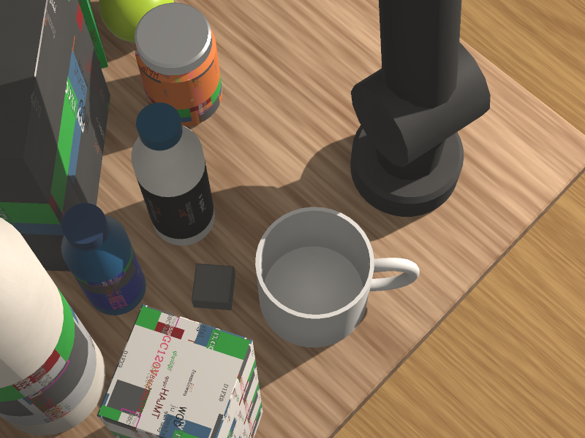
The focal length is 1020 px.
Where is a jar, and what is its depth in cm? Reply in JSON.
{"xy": [179, 61], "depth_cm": 78.0}
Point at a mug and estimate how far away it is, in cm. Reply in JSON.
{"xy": [320, 276], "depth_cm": 81.5}
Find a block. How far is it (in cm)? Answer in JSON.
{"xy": [213, 286], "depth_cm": 79.4}
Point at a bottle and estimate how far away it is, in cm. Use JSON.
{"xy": [102, 260], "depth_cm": 71.1}
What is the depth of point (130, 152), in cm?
86.1
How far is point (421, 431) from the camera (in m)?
1.65
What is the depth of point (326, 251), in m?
0.82
